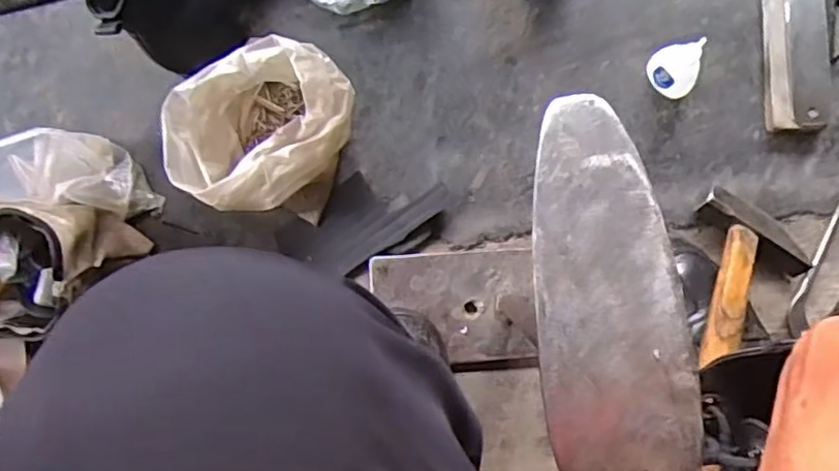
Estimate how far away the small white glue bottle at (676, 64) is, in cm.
54.9
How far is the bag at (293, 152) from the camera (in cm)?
54.7
